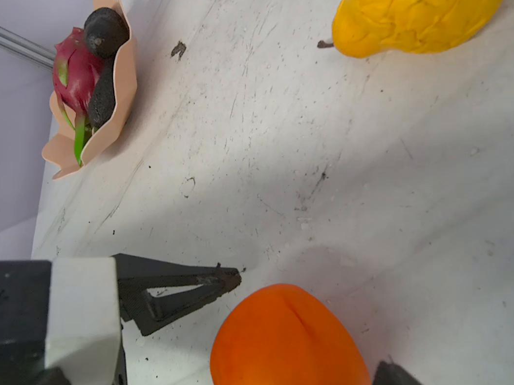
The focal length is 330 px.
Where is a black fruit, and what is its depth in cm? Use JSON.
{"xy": [106, 28], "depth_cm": 39.3}
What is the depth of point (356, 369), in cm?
14.6
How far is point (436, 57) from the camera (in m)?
0.177
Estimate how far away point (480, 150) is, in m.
0.155
